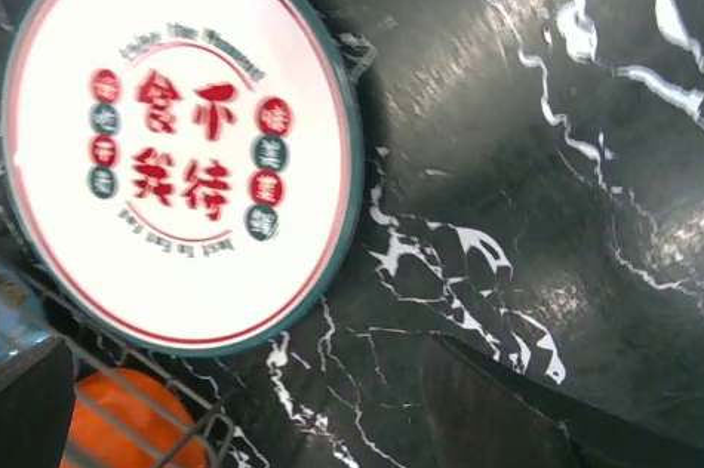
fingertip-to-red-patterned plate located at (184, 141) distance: 18.4 cm.
